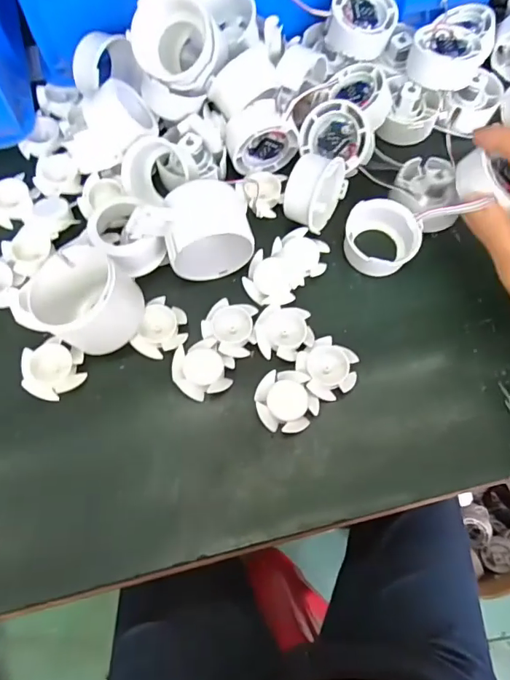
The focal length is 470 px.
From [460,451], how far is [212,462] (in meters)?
0.164

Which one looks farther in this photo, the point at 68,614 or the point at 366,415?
the point at 68,614

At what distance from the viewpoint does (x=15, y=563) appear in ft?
0.944

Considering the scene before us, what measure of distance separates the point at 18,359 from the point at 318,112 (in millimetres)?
281

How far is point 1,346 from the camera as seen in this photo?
0.319m

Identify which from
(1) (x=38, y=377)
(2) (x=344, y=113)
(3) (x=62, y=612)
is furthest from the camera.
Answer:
(3) (x=62, y=612)

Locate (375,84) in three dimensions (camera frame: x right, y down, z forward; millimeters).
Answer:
(95, -201, 374)

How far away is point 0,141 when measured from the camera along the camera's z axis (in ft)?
1.218

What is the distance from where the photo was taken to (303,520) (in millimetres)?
297

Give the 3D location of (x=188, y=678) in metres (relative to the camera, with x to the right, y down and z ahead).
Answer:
(-0.060, 0.304, 0.425)

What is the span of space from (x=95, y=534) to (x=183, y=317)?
151 millimetres

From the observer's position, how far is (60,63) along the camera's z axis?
0.388 m

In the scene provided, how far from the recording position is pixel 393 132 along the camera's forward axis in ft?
1.269

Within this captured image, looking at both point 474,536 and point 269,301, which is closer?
point 269,301

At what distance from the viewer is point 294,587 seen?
31.95 inches

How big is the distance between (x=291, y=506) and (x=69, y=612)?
0.853m

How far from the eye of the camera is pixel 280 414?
30.8cm

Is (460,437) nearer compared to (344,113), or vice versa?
(460,437)

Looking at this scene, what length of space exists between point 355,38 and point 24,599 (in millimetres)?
462

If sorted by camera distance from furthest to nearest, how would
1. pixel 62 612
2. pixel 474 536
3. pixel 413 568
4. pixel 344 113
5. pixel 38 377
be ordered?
pixel 62 612 > pixel 474 536 > pixel 413 568 > pixel 344 113 > pixel 38 377

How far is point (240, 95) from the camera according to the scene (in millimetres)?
346

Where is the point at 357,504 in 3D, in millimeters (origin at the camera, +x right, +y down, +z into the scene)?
(64, 103, 298)

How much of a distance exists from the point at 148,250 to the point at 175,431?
0.127 metres
